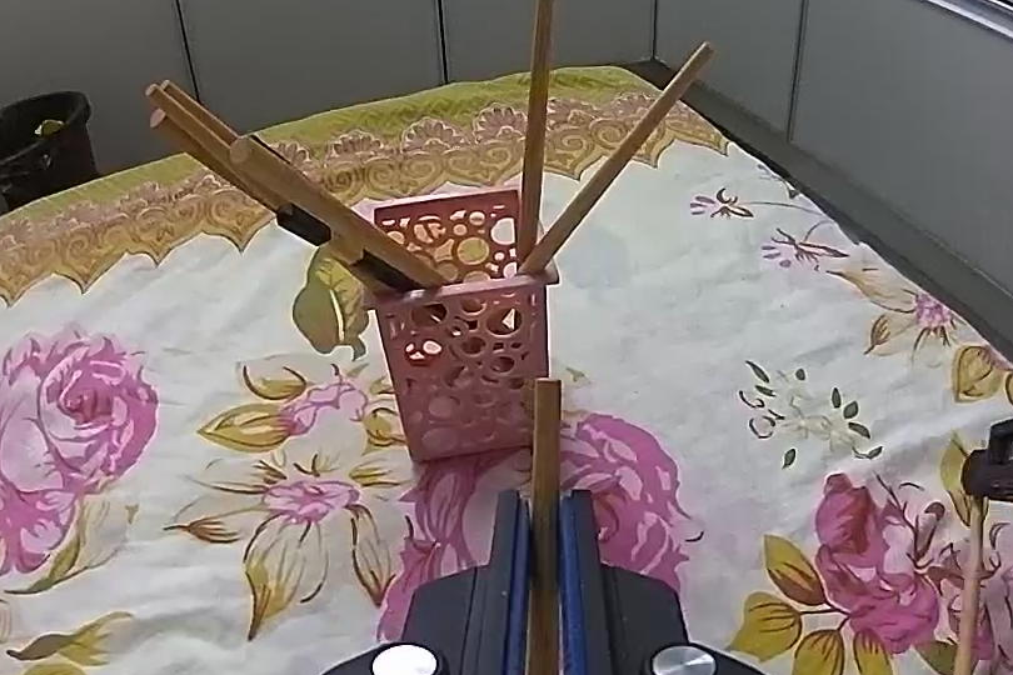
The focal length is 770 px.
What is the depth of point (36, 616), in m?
0.275
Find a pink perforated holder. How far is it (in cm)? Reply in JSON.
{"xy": [463, 348], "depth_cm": 31.8}
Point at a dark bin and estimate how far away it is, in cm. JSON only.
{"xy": [33, 166], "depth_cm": 72.5}
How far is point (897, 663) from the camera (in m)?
0.263
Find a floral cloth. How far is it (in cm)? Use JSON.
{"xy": [185, 505], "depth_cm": 33.2}
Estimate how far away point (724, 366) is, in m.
0.403
